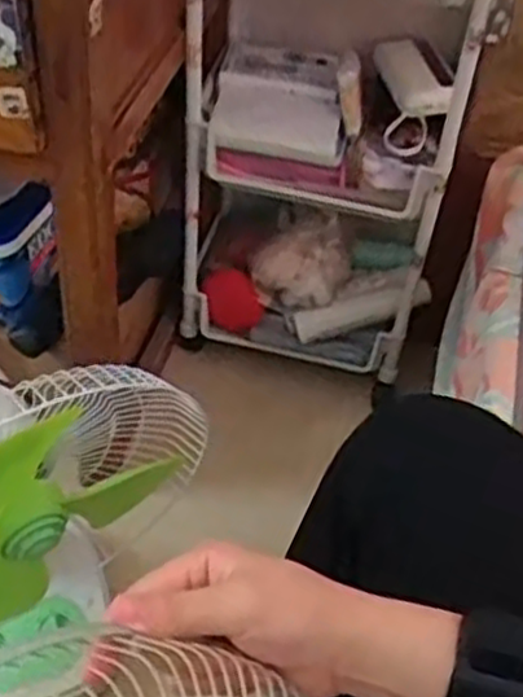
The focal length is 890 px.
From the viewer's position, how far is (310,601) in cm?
37.0

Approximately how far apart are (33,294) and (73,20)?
15.51 inches

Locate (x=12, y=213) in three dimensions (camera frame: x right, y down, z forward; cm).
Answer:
(-25.6, -13.8, 91.5)

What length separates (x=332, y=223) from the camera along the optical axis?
1.129m

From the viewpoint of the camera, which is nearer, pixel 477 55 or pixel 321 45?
pixel 477 55

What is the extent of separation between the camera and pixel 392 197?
100.2cm

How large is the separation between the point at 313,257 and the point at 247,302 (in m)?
0.104

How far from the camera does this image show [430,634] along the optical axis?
1.250ft

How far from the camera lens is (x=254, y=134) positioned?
3.490 feet

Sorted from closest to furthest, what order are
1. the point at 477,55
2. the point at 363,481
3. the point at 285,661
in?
the point at 285,661 → the point at 363,481 → the point at 477,55

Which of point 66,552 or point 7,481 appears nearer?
point 7,481

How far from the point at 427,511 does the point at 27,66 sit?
0.445 meters

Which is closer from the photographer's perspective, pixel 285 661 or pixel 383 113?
pixel 285 661

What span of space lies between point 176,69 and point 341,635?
0.710m

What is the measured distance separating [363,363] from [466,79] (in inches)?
16.28

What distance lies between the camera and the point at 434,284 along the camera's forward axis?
3.662 feet

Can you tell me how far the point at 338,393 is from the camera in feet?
3.875

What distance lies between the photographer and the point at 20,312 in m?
0.998

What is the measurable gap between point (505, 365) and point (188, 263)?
461mm

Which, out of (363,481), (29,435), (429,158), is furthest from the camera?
(429,158)

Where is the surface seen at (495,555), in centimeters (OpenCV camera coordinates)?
(13.1, 11.6, 49.3)

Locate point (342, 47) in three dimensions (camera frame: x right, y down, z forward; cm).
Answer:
(9.5, -35.4, 107.0)

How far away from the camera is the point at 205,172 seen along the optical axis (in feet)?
3.332
